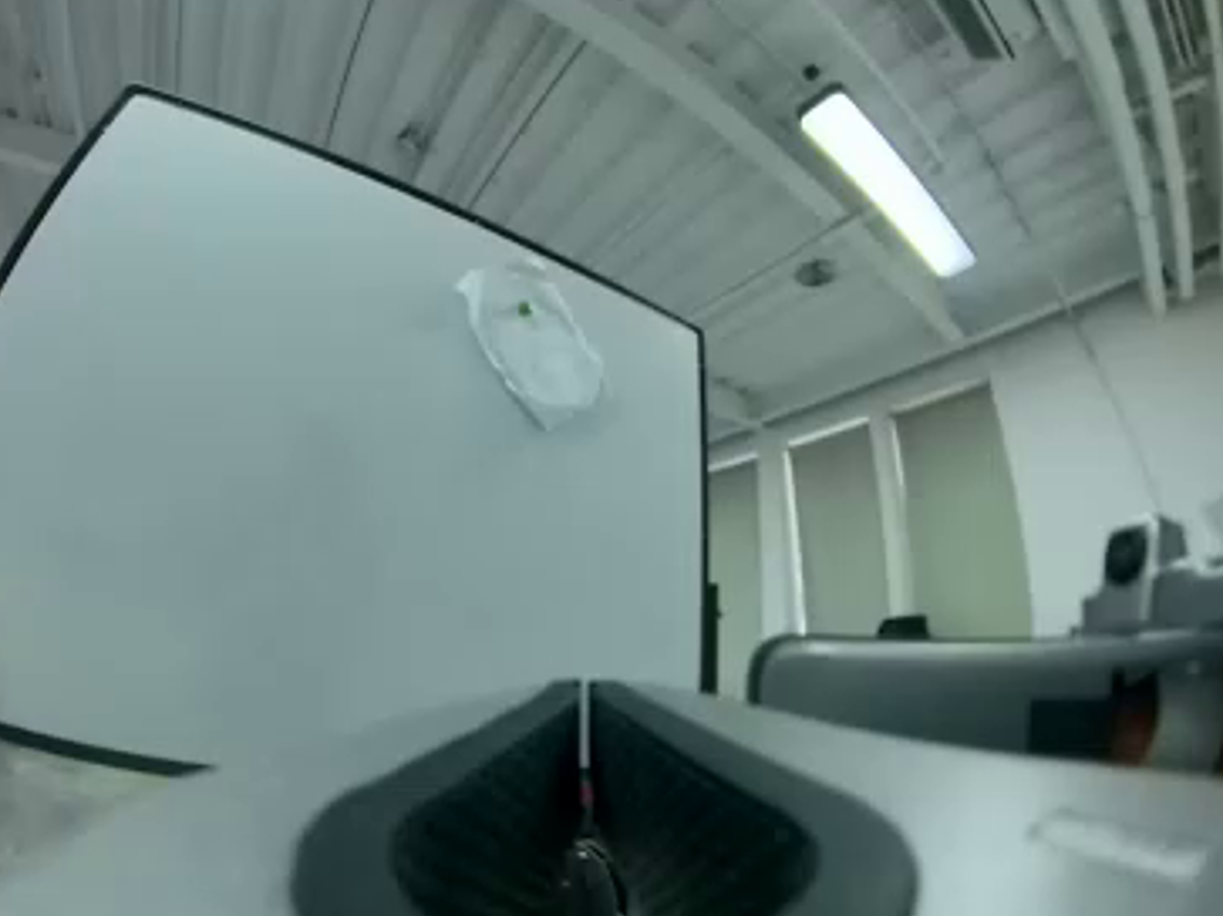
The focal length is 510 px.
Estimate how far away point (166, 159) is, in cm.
54.0
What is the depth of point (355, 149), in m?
1.832
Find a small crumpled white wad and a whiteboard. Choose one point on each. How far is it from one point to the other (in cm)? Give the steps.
Small crumpled white wad: at (537, 345), depth ≈ 79.3 cm
Whiteboard: at (308, 530), depth ≈ 54.9 cm
Difference across the image ≈ 36.3 cm
Depth difference = 79.3 - 54.9 = 24.4 cm
Total distance = √(difference across the image² + depth difference²) = √(36.3² + 24.4²) = 43.7 cm
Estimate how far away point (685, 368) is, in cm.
98.6
